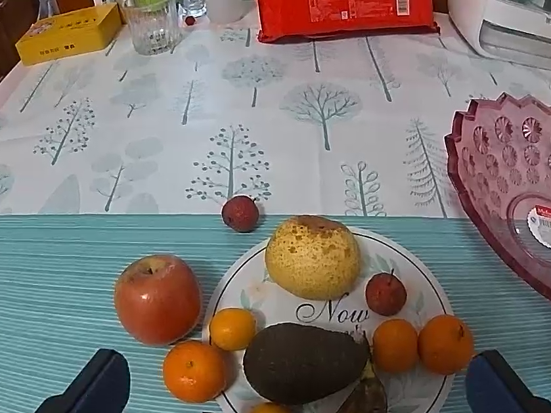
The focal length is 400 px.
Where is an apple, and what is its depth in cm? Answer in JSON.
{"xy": [158, 291], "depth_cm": 27.0}
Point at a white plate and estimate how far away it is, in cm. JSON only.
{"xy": [418, 394], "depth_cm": 27.8}
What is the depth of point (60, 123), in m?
0.456
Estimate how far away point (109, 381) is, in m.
0.096
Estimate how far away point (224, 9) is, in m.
0.576
